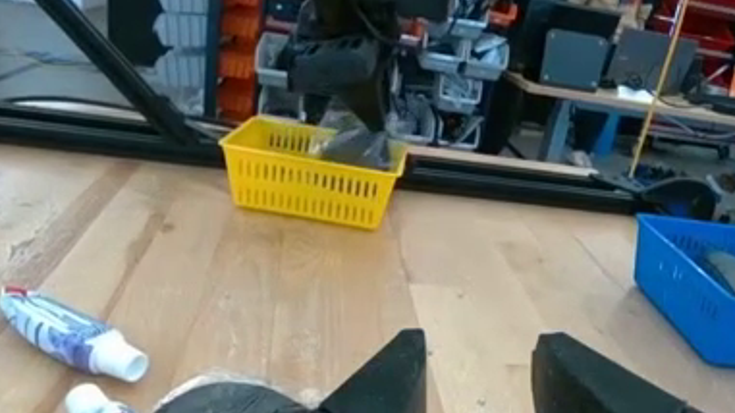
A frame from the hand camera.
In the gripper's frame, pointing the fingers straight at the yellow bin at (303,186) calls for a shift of 105 mm left and 78 mm down.
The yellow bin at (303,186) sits 432 mm from the gripper's fingertips.
